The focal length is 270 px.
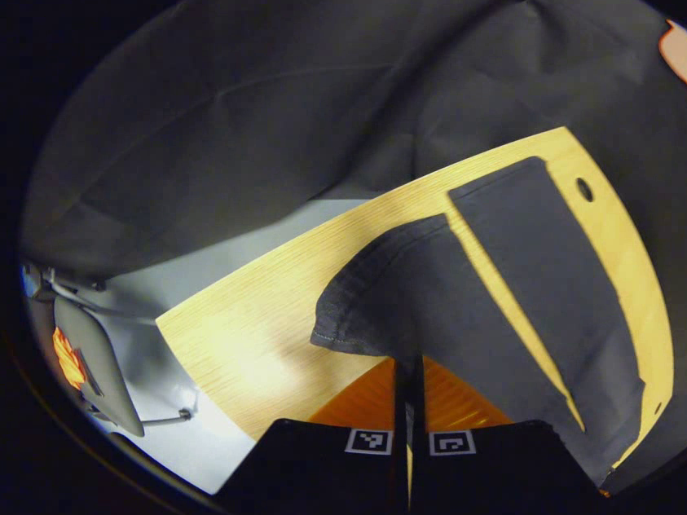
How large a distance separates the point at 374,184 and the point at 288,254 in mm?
868

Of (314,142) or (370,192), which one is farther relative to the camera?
(370,192)

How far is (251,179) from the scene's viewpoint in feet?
2.483

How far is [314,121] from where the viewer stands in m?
0.618

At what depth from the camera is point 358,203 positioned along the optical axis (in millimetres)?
1096

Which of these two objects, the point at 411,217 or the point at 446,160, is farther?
the point at 446,160

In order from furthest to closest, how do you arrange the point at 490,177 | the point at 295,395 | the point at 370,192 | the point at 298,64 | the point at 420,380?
1. the point at 370,192
2. the point at 298,64
3. the point at 490,177
4. the point at 295,395
5. the point at 420,380

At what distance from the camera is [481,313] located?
0.235 meters

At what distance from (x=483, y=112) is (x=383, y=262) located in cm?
64.4

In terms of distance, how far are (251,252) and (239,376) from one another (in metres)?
0.922

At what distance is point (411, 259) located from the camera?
0.791 feet

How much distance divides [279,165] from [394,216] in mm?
623

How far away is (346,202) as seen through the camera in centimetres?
109.5

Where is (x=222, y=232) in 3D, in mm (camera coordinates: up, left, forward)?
(107, 506, 987)

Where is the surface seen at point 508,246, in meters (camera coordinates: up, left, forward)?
(0.014, -0.190, 0.259)

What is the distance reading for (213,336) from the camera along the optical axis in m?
0.197

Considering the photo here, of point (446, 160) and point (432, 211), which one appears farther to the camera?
point (446, 160)

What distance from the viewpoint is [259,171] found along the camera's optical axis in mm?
738

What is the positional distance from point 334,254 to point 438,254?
103 millimetres

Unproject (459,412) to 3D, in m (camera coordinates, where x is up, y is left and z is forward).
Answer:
(-0.069, -0.039, 0.076)

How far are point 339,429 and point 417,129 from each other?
86.9cm

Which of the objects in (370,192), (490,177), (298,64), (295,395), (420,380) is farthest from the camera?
(370,192)

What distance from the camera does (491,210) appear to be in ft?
0.880
